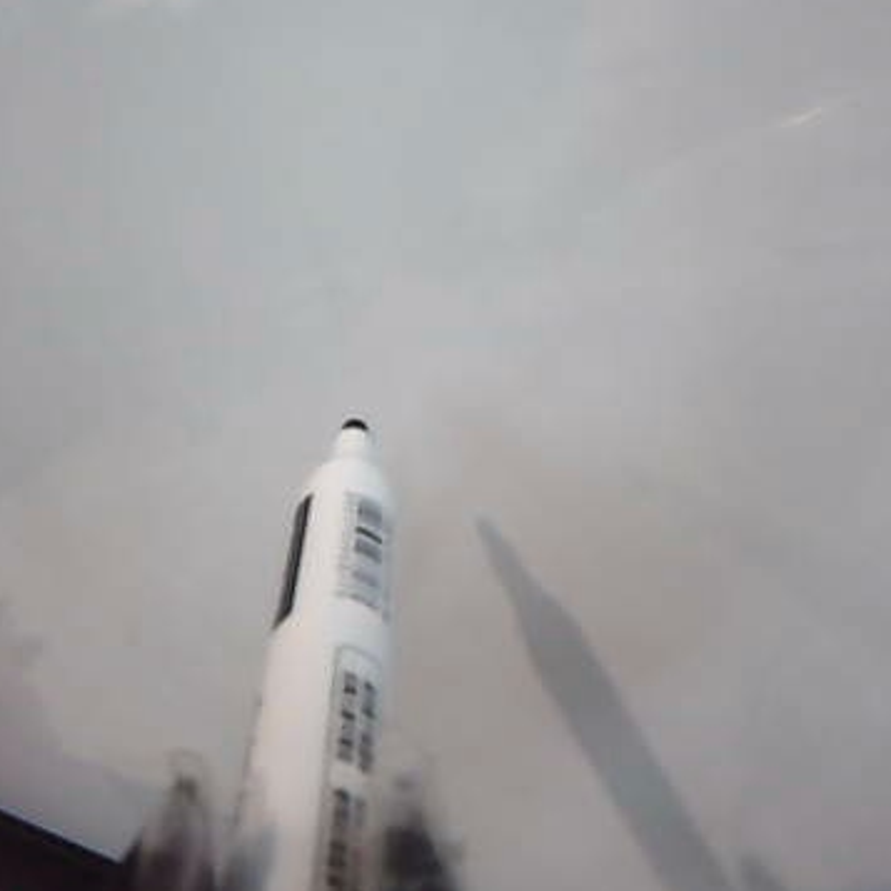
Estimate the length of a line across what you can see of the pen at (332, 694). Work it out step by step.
Actual size ~ 1.3 cm
Edge pixels: (263, 688), (382, 699)
Size in pixels = sqrt((382 - 263)**2 + (699 - 688)**2) = 120 px
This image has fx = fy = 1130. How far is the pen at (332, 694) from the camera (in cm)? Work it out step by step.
Distance = focal length * actual size / size in pixels = 1130 * 1.3 / 120 = 12.2 cm
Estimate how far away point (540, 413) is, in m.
0.208
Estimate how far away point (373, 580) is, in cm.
14.3
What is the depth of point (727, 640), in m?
0.208
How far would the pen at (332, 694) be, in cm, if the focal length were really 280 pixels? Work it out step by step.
Distance = focal length * actual size / size in pixels = 280 * 1.3 / 120 = 3.0 cm
